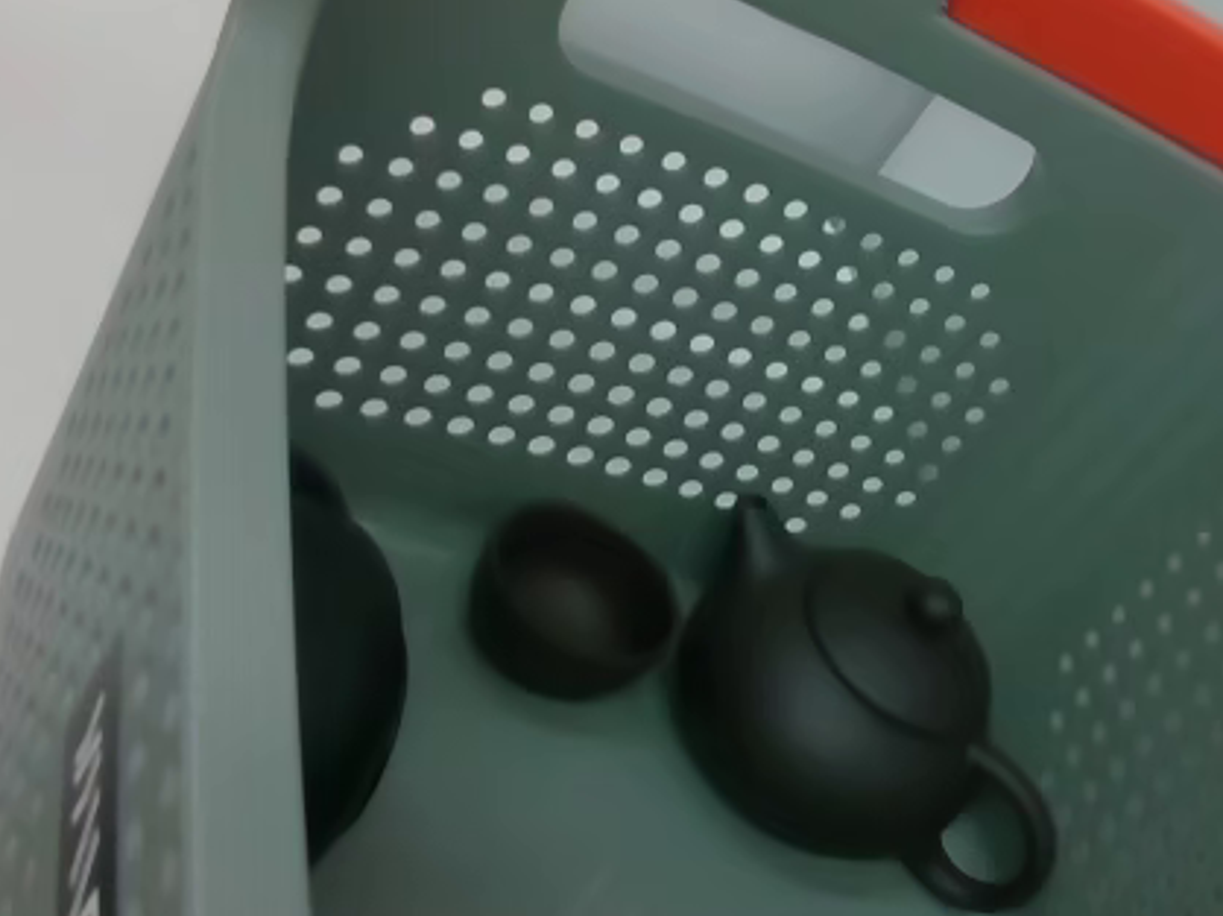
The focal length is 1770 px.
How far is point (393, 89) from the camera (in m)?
0.33
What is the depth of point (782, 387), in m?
0.42
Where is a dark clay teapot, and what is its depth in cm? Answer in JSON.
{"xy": [832, 662], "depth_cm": 40.3}
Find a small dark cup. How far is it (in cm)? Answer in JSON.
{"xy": [572, 604], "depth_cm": 41.2}
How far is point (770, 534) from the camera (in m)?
0.43
